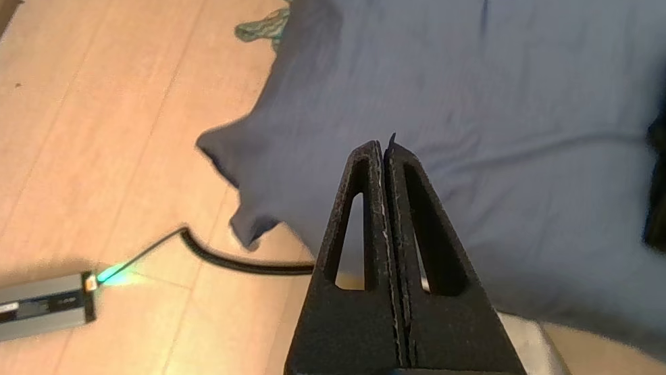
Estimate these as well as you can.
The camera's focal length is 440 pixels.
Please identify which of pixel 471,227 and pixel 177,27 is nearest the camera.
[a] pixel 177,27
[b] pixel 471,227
b
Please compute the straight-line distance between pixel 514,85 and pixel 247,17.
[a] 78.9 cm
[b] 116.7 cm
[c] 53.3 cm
a
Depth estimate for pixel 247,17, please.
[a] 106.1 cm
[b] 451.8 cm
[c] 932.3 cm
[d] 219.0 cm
a
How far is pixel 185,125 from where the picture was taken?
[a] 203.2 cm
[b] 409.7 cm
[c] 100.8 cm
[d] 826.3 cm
c
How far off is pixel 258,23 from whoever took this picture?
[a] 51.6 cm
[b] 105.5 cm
b
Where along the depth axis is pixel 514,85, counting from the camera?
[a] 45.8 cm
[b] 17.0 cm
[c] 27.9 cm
a
